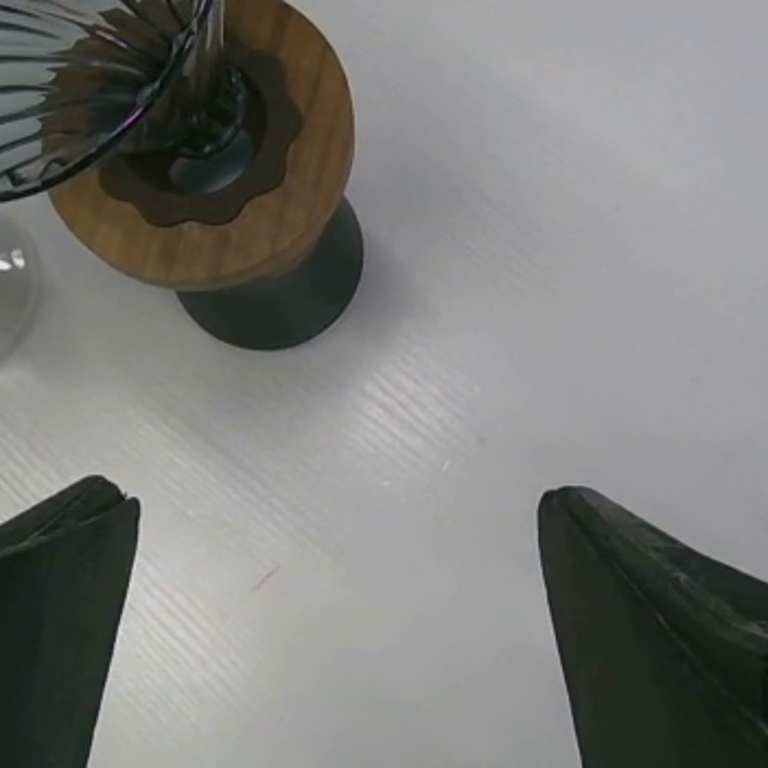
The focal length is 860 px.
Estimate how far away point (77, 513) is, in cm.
12.3
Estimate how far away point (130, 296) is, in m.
0.41
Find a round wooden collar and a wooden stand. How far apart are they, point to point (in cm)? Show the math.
Round wooden collar: pixel (278, 224), depth ≈ 25.8 cm
Wooden stand: pixel (263, 272), depth ≈ 26.3 cm
Difference across the image ≈ 1.5 cm
Depth difference = 26.3 − 25.8 = 0.5 cm
Total distance = √(difference across the image² + depth difference²) = √(1.5² + 0.5²) = 1.6 cm
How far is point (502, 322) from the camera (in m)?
0.39
